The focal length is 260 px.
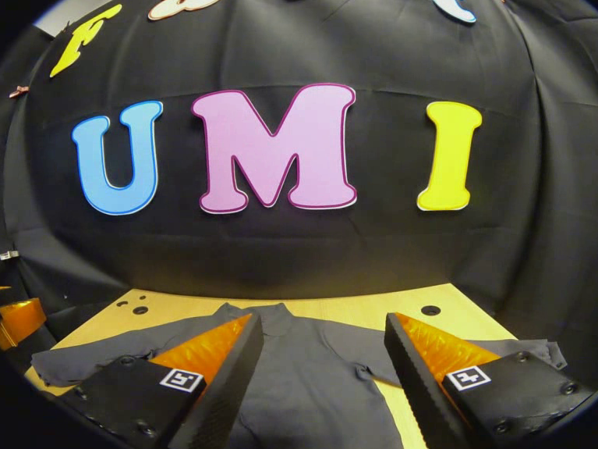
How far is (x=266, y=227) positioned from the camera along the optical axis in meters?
0.602

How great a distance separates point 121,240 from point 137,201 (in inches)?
7.10

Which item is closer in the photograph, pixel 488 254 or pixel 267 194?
pixel 267 194

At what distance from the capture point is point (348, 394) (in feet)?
1.144

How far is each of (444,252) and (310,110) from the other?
0.575 metres

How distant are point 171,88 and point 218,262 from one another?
0.524 m

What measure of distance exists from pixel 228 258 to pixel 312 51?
61.4 centimetres

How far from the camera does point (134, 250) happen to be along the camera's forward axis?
63.9 cm

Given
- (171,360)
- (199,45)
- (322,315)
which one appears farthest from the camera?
(322,315)

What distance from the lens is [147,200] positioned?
56.2cm

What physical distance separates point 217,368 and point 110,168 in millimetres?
679

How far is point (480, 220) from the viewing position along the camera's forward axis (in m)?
0.599

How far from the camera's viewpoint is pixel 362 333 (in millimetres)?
542

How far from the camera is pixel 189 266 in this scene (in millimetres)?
657

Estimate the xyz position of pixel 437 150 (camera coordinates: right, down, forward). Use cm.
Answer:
(33.6, -20.3, 51.7)

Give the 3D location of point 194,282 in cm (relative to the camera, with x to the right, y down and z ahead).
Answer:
(-31.2, 19.7, 68.1)

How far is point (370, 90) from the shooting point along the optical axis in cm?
46.7

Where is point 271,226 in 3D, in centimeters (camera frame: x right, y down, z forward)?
(-6.6, 0.5, 60.1)

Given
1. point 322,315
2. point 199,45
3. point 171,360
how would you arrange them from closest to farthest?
1. point 171,360
2. point 199,45
3. point 322,315

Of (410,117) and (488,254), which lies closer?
(410,117)

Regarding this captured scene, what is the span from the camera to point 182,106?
481 millimetres

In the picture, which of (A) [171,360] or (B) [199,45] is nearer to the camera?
(A) [171,360]

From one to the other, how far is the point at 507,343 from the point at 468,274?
0.370 meters
